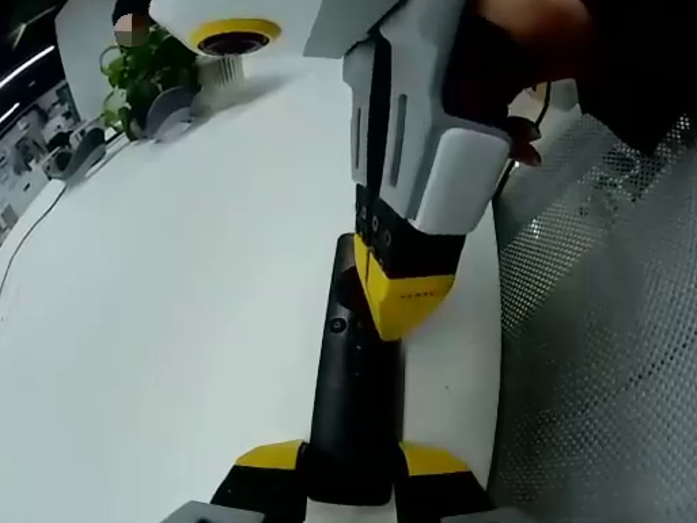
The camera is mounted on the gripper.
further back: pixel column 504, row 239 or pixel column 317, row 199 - Pixel column 317, row 199
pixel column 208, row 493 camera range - 4 inches
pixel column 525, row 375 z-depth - 5 inches
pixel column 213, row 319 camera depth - 6 inches
